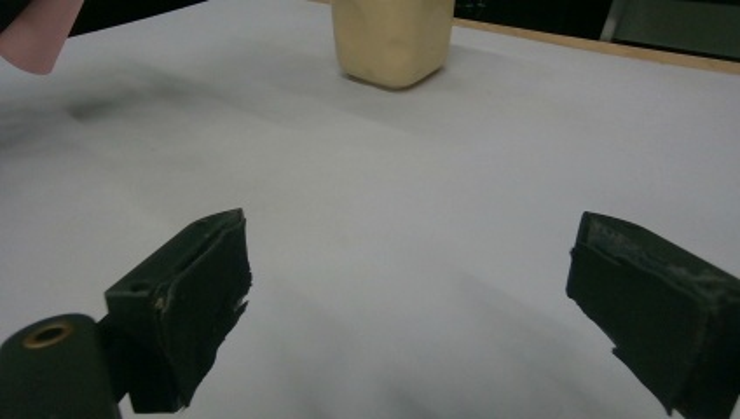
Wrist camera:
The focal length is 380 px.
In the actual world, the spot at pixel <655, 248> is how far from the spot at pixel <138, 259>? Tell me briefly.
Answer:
About 209 mm.
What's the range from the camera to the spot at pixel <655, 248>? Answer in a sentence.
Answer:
Its depth is about 71 mm.
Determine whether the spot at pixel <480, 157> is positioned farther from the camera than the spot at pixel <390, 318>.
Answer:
Yes.
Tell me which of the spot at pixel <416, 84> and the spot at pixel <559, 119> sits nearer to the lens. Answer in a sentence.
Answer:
The spot at pixel <559, 119> is closer.
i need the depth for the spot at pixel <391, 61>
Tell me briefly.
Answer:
Around 299 mm.
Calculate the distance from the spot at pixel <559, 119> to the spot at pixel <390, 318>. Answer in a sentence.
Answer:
The distance is about 205 mm.
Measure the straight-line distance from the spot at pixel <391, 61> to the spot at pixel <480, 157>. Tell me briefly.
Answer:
Looks like 114 mm.
